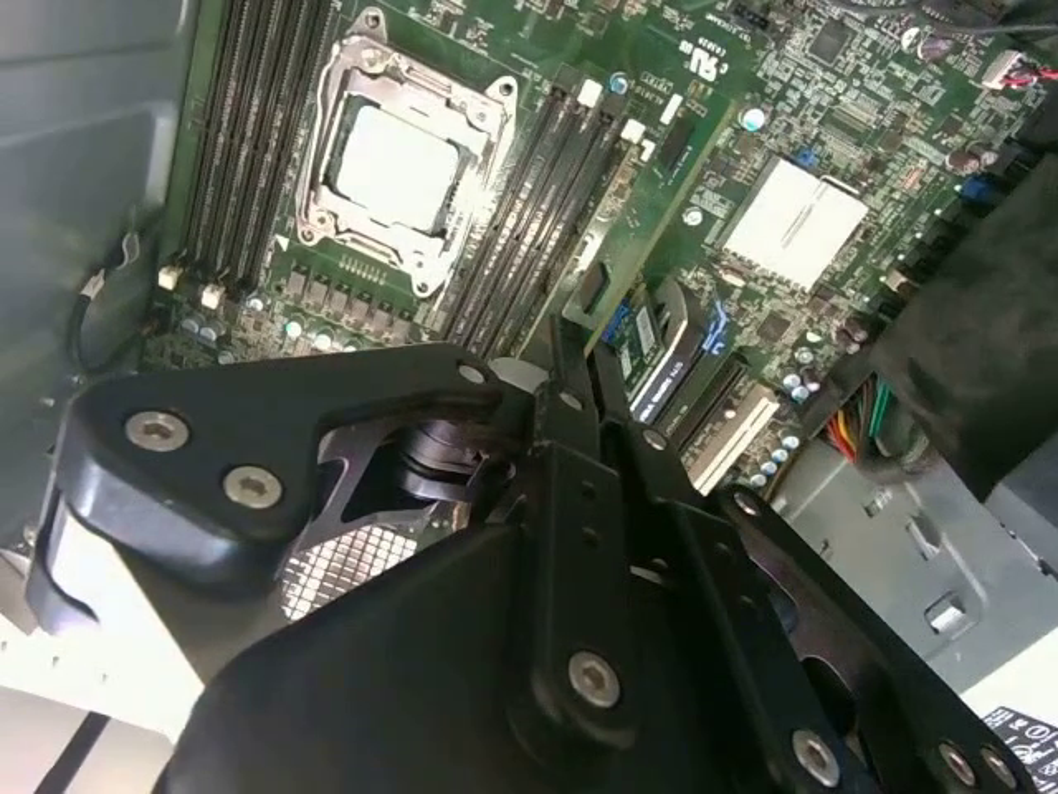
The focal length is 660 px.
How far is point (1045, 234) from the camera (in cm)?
22.0
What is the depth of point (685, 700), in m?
0.076
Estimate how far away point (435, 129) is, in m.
0.261
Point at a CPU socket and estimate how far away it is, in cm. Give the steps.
Location: (409, 148)
Edge pixels: (355, 247), (437, 71)
Apparent size = sqrt((437 - 355)^2 + (247 - 71)^2) = 194 px
Physical size: about 8.1 cm
Depth = focal length * physical size / apparent size = 660 * 8.1 / 194 = 27.6 cm
